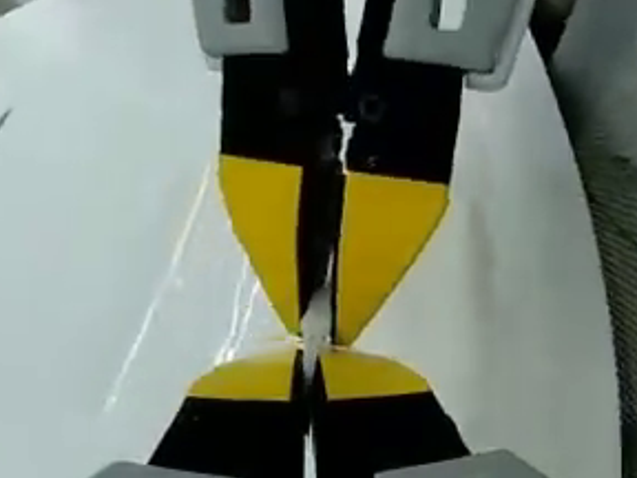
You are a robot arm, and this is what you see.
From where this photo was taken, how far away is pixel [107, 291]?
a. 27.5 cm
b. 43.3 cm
a. 27.5 cm
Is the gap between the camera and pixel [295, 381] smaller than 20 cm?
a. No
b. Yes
b. Yes
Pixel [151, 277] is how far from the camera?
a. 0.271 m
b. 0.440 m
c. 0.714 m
a. 0.271 m
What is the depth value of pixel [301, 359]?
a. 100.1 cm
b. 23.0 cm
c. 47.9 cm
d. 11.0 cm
d. 11.0 cm
